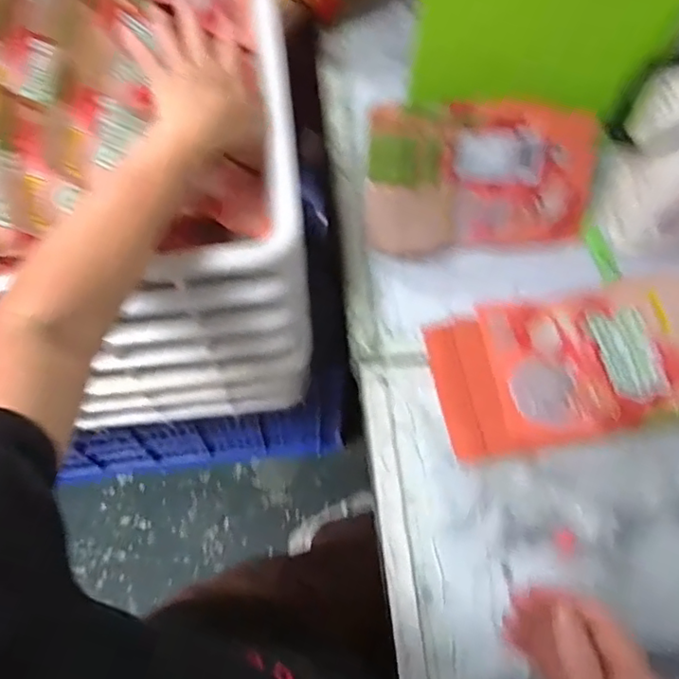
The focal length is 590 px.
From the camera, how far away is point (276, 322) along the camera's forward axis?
0.632 metres

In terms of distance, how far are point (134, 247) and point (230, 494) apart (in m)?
0.926

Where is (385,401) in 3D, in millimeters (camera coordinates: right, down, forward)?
(48, 65, 652)

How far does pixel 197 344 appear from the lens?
0.652 meters

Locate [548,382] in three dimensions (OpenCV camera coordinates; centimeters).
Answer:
(21.2, 4.2, 62.4)

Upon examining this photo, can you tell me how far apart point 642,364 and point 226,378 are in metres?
0.472

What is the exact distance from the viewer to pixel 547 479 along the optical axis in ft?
2.008

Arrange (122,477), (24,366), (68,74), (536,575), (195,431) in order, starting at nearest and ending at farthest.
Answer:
(24,366) → (68,74) → (536,575) → (195,431) → (122,477)

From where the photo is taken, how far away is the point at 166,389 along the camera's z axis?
74.4 centimetres

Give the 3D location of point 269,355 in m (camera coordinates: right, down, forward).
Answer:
(-0.085, 0.018, 0.704)

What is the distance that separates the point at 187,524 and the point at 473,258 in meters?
0.844

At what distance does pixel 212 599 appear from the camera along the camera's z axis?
0.614m

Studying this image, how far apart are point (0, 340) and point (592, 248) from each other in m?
0.651

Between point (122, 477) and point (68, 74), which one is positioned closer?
point (68, 74)

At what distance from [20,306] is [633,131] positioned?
63.4cm

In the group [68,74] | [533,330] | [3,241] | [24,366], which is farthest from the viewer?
[533,330]

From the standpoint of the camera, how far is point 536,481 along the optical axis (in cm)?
61.3

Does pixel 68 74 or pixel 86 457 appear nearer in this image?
pixel 68 74

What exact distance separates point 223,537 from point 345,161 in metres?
0.803

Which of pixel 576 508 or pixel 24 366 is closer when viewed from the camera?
pixel 24 366

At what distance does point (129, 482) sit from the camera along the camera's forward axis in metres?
1.241

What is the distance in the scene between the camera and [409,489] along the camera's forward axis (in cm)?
61.8

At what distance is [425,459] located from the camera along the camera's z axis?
2.065 feet
